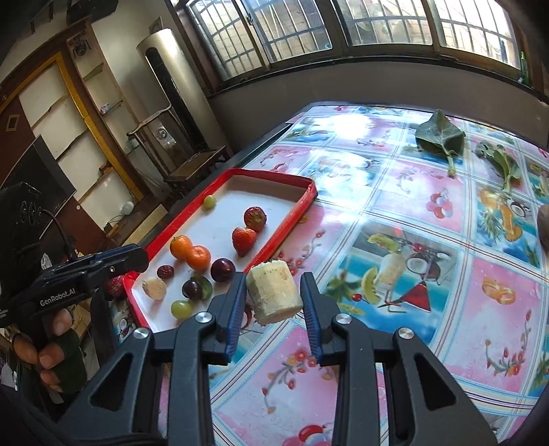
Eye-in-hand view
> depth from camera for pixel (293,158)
about 40.4 centimetres
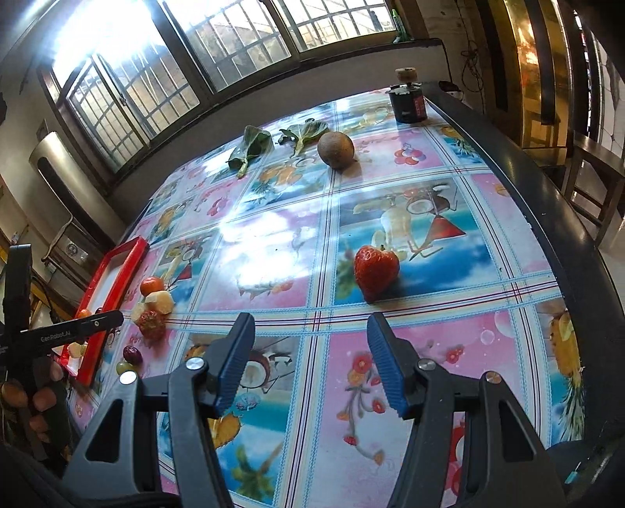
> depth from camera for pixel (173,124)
about 127.6 centimetres
